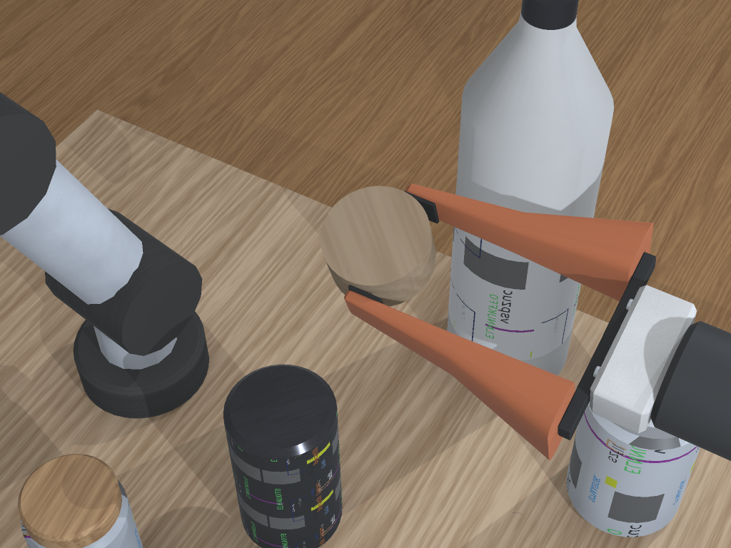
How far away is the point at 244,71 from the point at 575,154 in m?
1.40

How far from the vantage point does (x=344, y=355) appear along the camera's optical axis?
0.87 meters

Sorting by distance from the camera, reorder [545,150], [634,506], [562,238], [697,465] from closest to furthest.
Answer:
[562,238] < [545,150] < [634,506] < [697,465]

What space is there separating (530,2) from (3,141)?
0.28m

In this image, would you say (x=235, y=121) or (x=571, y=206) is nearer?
(x=571, y=206)

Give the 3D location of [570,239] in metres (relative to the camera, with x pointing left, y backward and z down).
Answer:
(-0.089, -0.524, -0.015)

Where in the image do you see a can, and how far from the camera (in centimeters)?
(285, 456), 67.4 centimeters

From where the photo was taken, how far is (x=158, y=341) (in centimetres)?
78.8

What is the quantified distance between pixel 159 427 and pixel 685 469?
0.35 meters

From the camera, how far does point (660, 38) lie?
6.756 feet

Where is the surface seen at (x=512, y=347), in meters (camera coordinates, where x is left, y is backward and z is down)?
(-0.099, -0.803, 0.050)

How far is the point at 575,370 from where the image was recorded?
2.812 feet

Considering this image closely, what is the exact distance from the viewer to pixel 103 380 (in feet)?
2.67

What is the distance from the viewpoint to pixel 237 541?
771 mm

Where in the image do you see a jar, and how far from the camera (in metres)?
(76,506), 0.682 metres

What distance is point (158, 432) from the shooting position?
0.83 meters

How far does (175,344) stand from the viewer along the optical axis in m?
0.83

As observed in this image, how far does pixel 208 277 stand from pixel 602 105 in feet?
1.20
